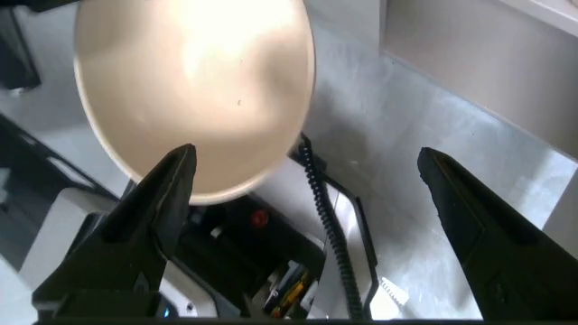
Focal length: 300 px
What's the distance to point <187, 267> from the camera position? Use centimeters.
37 centimeters.
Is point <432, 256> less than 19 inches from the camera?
No.
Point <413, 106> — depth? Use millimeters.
661 millimeters.
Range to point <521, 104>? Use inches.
19 inches.
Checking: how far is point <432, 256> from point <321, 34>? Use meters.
0.58 meters.
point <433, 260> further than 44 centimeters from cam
Yes.
